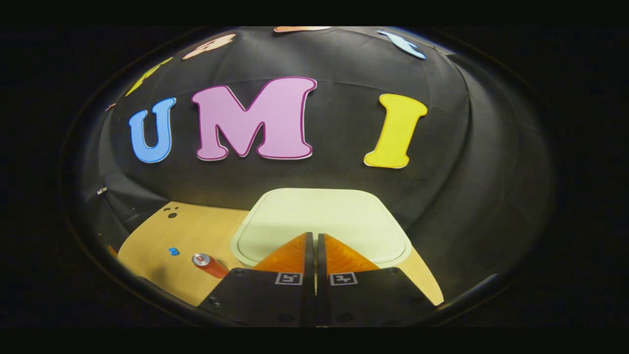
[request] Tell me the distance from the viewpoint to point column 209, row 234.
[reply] 0.49 m
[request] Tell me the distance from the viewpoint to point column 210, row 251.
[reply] 0.42 m
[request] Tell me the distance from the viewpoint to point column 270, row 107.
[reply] 0.35 m
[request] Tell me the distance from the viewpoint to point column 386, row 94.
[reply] 0.33 m
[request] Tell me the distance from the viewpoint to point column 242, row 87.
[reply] 0.31 m
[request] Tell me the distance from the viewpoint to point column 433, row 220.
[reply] 0.59 m
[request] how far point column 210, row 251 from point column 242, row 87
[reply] 0.62 m
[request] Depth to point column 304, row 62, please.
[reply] 0.29 m
